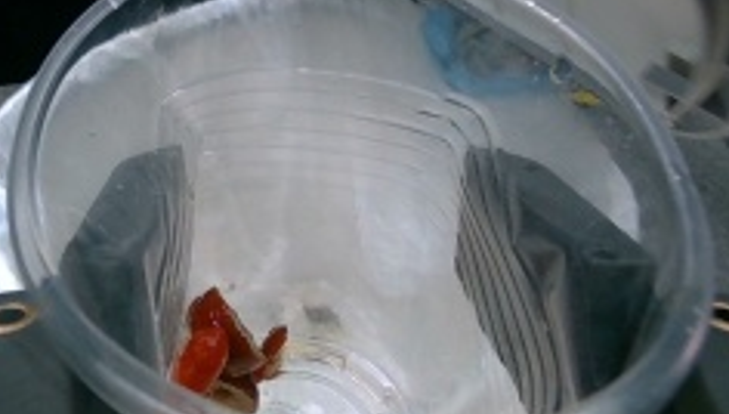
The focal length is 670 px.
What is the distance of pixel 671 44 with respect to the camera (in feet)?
0.604

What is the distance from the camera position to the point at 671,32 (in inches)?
7.10

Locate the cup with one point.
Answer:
(353, 168)

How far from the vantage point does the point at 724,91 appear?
17.3 cm

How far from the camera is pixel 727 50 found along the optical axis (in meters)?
0.153

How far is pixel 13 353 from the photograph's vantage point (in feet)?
0.205

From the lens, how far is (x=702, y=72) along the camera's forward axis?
17.5 cm
